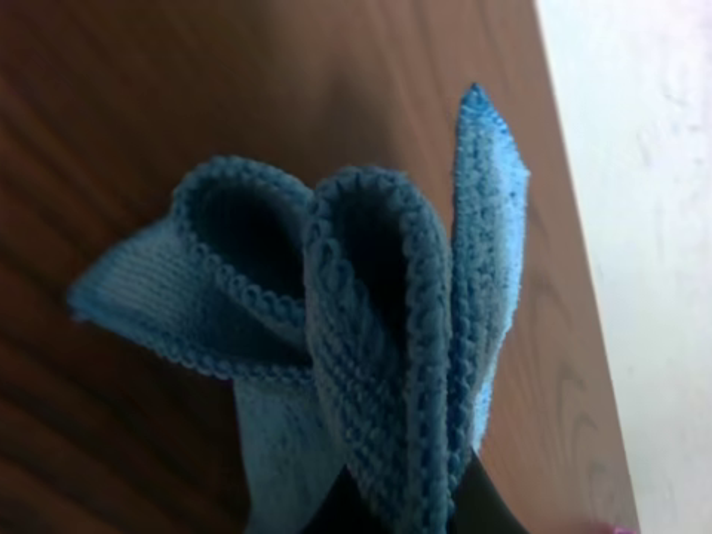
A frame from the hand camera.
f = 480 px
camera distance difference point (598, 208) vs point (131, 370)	27.3 cm
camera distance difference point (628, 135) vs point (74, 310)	22.7 cm
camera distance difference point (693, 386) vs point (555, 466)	10.2 cm
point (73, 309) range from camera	12.2 cm
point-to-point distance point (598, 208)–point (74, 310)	40.6 cm
